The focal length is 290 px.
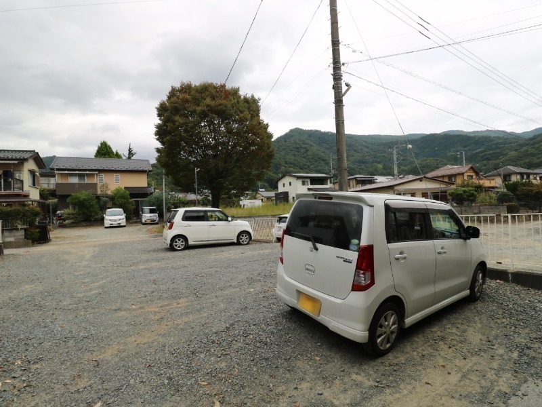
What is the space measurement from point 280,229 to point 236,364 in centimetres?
790

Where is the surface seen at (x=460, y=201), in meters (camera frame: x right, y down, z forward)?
(13.78, -0.18, 21.19)

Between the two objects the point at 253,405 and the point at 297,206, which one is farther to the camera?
the point at 297,206

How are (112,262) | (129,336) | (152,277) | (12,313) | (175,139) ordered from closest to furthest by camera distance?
(129,336) < (12,313) < (152,277) < (112,262) < (175,139)

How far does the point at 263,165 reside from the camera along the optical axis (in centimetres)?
2181

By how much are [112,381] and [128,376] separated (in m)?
0.12

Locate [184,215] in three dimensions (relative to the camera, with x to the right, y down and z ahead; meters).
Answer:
(-3.05, 0.41, 10.33)

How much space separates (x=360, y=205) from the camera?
288cm

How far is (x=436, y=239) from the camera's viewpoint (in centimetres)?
348

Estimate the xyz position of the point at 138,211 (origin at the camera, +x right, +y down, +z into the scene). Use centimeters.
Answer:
(-1552, 90, 3429)

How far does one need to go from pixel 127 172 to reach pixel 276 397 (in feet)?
119

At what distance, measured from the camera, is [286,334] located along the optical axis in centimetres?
333

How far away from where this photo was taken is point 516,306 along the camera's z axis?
3954 mm

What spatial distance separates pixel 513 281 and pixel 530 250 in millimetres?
1768

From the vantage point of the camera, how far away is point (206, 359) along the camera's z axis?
2.84m

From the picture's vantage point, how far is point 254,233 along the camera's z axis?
13.8 metres

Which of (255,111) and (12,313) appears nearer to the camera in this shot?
(12,313)

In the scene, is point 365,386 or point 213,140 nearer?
point 365,386

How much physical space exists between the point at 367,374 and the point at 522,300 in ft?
10.3

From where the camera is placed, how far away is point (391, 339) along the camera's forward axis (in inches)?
116

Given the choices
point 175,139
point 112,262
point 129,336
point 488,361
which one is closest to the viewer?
point 488,361

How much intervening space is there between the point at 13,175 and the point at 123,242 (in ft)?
54.9

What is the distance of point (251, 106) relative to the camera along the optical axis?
69.9ft
